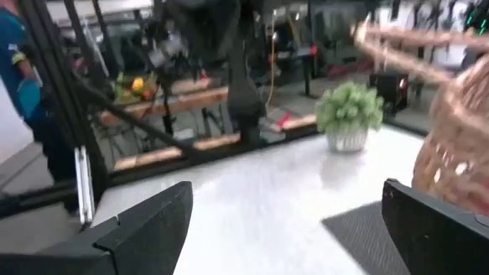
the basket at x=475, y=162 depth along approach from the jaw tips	9.2 centimeters
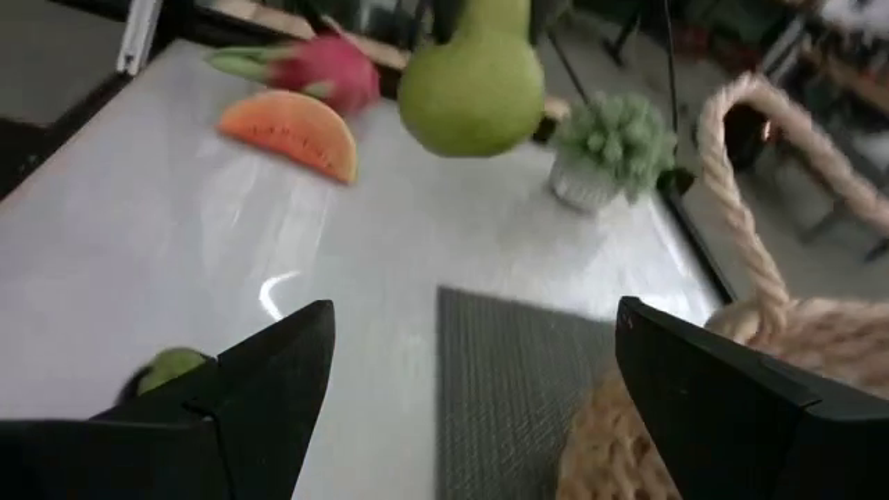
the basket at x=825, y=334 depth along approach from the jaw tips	9.0 centimeters
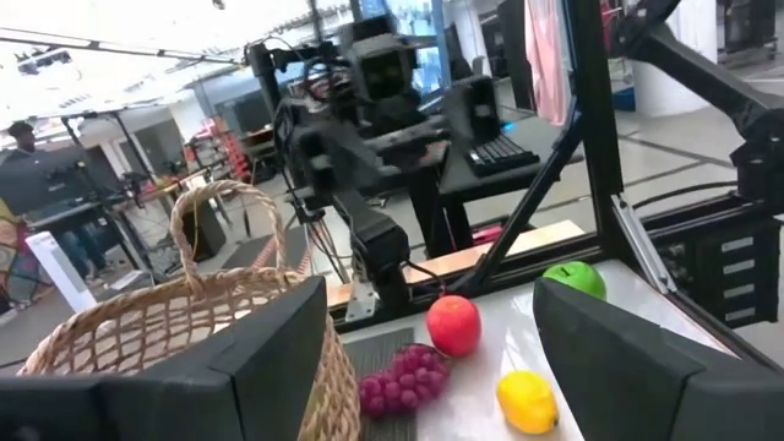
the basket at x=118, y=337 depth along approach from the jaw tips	24.5 centimeters
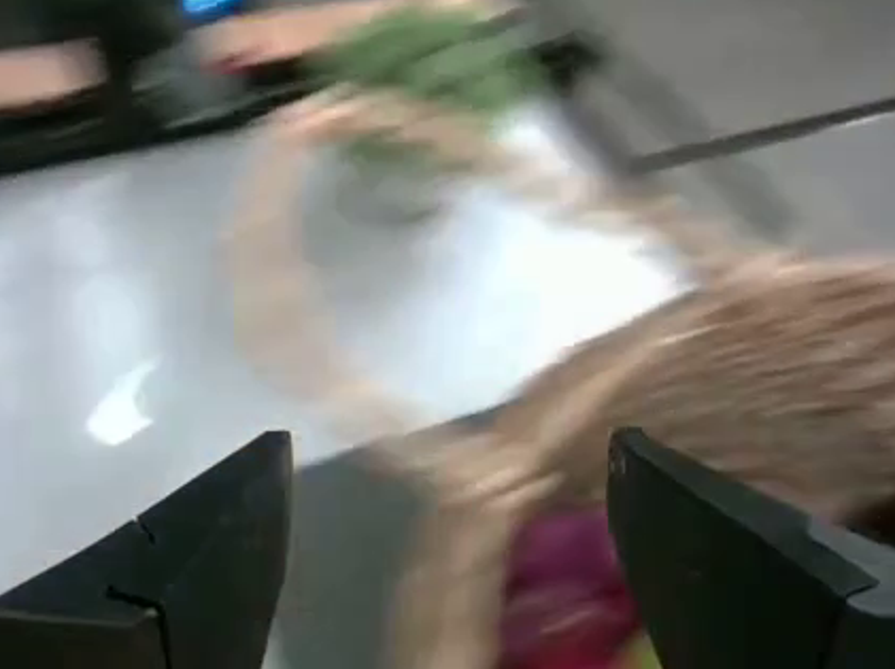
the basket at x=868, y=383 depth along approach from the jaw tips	13.6 centimeters
